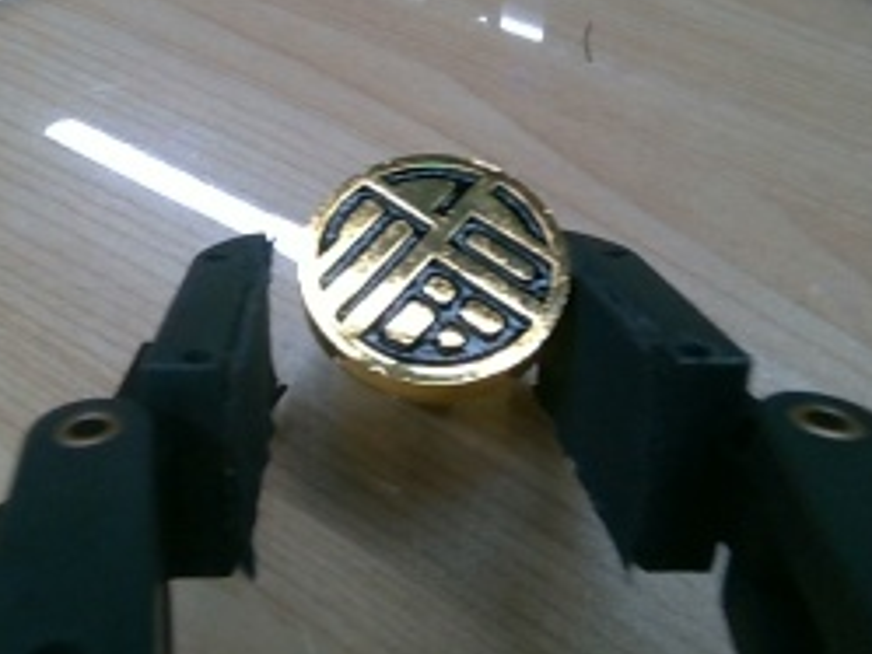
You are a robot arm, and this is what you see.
| the gold round knob located at <432, 267> aperture needed (cm) | 3.0 |
| distance camera to the gold round knob located at <432, 267> (cm) | 8.9 |
